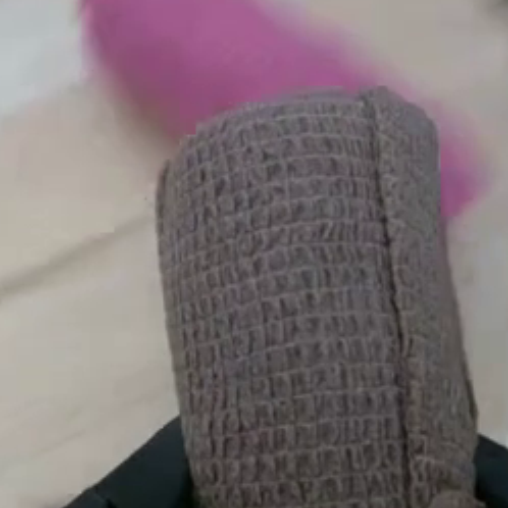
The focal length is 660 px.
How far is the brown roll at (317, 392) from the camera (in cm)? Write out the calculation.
Real size ≈ 3.6 cm
Edge pixels: (180, 408), (467, 375)
Size in the image = sqrt((467 - 180)^2 + (408 - 375)^2) = 289 px
Distance from the camera = focal length * real size / size in the image = 660 * 3.6 / 289 = 8.2 cm
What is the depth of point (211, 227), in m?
0.084
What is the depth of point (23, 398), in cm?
16.7
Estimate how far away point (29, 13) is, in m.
0.203
